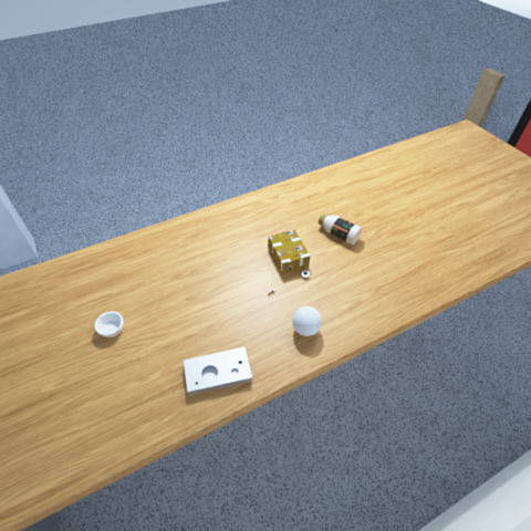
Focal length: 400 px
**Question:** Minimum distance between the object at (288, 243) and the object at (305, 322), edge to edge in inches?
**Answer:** ~5 inches.

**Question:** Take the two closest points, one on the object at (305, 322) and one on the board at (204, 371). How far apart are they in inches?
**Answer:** ~4 inches.

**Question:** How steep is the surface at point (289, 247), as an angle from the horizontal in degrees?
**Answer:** ~0°.

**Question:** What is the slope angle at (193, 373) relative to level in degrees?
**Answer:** ~0°.

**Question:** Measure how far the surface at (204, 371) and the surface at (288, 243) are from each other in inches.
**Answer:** ~13 inches.

